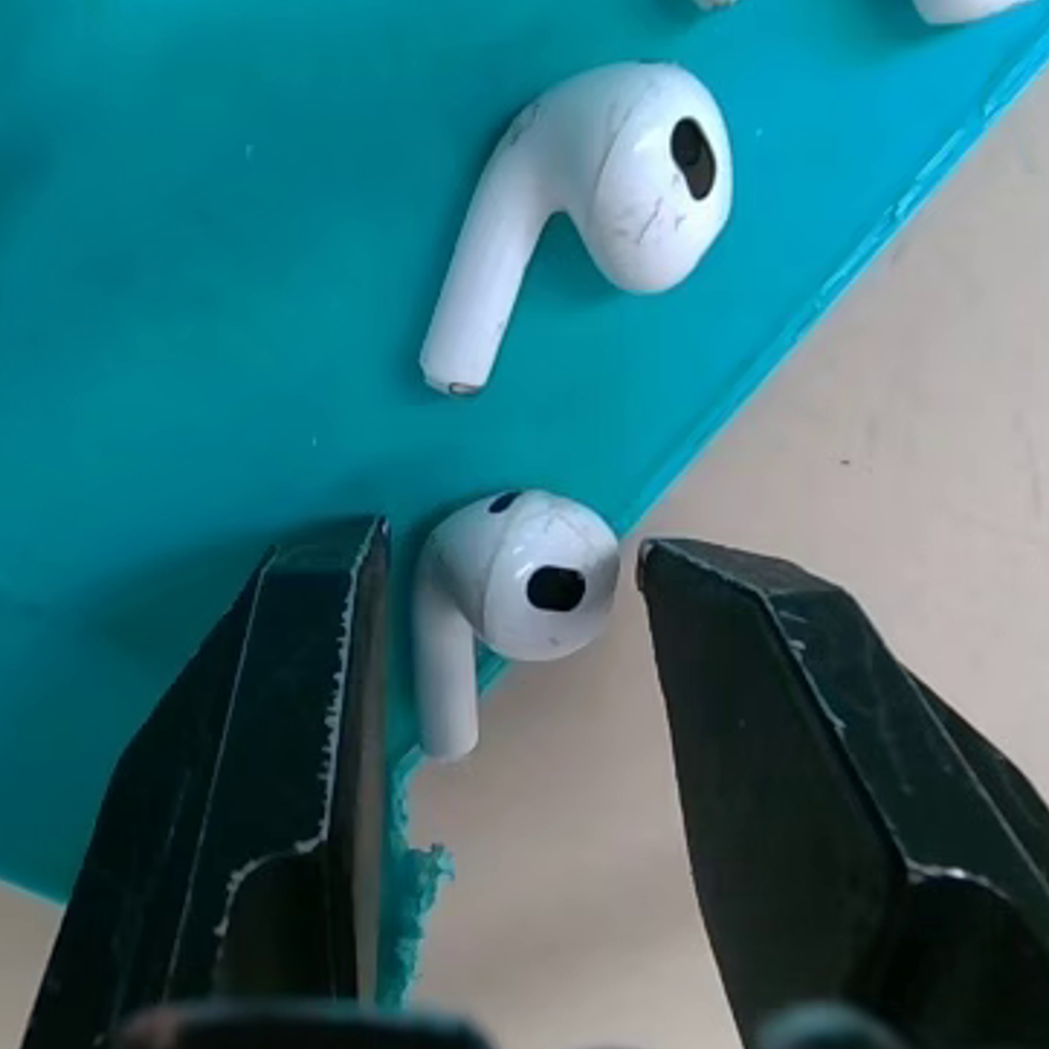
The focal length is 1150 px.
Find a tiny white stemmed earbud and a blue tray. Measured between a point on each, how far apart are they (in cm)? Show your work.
Tiny white stemmed earbud: pixel (517, 572), depth ≈ 9.6 cm
Blue tray: pixel (39, 294), depth ≈ 8.9 cm
Offset in the image plane ≈ 4.4 cm
Depth offset = 9.6 - 8.9 = 0.7 cm
Total distance = √(offset in the image plane² + depth offset²) = √(4.4² + 0.7²) = 4.5 cm
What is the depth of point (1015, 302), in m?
0.103
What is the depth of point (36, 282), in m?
0.089
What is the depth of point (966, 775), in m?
0.065
